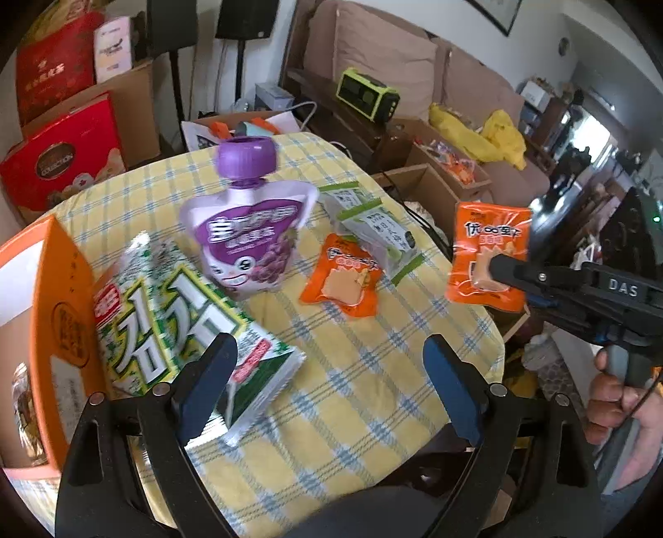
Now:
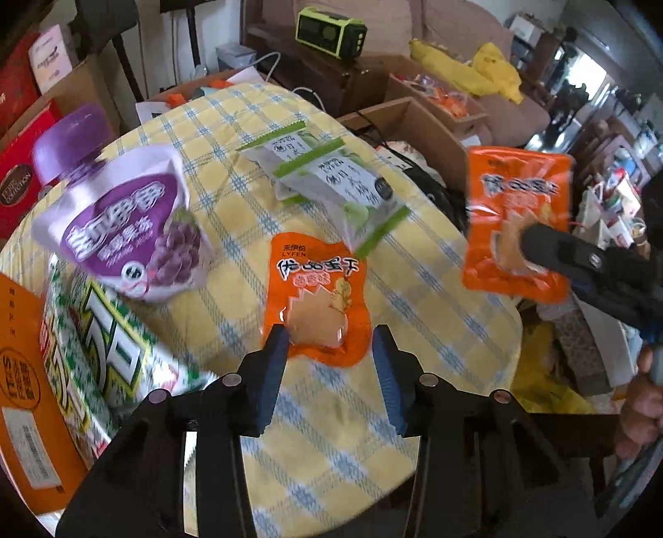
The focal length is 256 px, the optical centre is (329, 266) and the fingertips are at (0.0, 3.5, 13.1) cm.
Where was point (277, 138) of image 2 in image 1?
[338, 190]
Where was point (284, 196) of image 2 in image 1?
[342, 234]
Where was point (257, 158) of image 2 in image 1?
[324, 202]
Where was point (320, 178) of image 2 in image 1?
[370, 226]
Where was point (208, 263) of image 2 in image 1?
[286, 273]
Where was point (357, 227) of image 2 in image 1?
[394, 263]
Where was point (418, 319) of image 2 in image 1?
[430, 331]
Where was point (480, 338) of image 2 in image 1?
[473, 350]
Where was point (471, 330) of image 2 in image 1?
[467, 344]
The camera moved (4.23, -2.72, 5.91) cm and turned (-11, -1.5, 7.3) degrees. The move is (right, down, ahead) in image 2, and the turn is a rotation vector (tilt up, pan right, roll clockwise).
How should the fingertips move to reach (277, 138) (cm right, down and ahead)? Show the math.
Same point in image 1: (338, 190)
Lens distortion: too large to triangulate
Estimated depth ≈ 18.4 cm
Right of the camera ≈ -4.1 cm
Down from the camera ≈ -10.2 cm
From the fingertips = (right, down, depth) - fingertips = (-4.1, -10.2, 18.4) - (0.0, 3.5, 13.1) = (-4.1, -13.7, 5.3) cm
Between the fingers? no
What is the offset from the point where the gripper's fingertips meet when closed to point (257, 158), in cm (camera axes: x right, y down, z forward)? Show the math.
Same point in image 1: (324, 202)
Lens distortion: too large to triangulate
Estimated depth ≈ 17.1 cm
Right of the camera ≈ -5.3 cm
Down from the camera ≈ -8.0 cm
From the fingertips = (right, down, depth) - fingertips = (-5.3, -8.0, 17.1) - (0.0, 3.5, 13.1) = (-5.3, -11.5, 4.0) cm
Between the fingers? no
